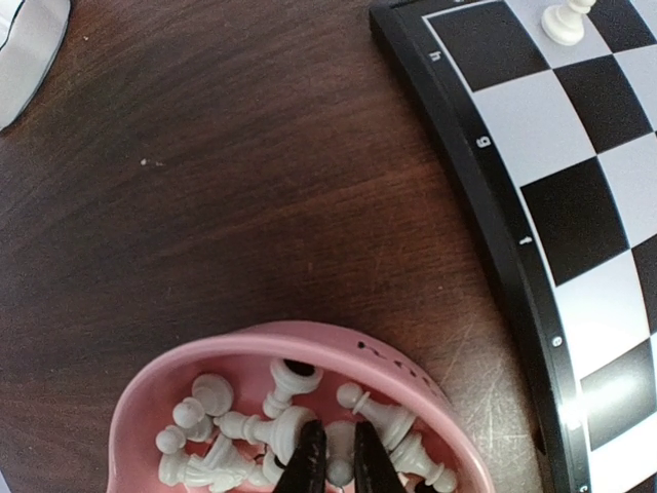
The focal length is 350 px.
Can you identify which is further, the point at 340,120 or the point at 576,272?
the point at 340,120

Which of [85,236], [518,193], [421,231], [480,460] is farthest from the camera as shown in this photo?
[85,236]

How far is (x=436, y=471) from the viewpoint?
0.087 meters

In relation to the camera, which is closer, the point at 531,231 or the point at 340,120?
the point at 531,231

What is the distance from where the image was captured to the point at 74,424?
0.455ft

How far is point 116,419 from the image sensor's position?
0.087 metres

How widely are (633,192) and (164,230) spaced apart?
6.77 inches

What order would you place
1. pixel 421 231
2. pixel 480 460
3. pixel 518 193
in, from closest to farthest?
pixel 480 460, pixel 518 193, pixel 421 231

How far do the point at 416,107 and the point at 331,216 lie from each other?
0.047 metres

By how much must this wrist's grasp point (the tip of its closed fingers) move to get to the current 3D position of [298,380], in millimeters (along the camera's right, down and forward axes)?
(-12, -17, 3)

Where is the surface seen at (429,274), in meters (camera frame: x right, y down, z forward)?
(0.030, 0.006, 0.110)

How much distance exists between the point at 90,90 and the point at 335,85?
135 mm

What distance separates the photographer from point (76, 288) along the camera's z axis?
136 mm

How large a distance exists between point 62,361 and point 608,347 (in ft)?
0.794

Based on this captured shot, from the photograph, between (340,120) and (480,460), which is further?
(340,120)

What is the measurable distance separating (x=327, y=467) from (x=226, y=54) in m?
0.155

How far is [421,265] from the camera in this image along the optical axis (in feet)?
0.362

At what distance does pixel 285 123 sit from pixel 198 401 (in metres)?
0.100

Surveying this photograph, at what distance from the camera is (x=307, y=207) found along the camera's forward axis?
11.7 centimetres

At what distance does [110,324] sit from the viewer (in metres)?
0.132

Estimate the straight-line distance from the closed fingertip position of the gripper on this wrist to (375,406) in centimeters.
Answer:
1.3

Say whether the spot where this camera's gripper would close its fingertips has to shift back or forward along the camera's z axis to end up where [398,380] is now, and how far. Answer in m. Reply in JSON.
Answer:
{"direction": "back", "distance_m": 0.020}

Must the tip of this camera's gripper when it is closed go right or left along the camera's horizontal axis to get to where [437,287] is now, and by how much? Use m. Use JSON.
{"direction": "right", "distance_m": 0.032}

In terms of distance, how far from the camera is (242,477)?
0.340 ft

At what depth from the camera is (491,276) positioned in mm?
98

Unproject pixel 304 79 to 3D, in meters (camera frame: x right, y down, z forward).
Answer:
(-0.012, -0.066, 0.117)

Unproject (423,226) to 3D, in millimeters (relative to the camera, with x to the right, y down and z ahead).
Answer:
(28, -10, 110)
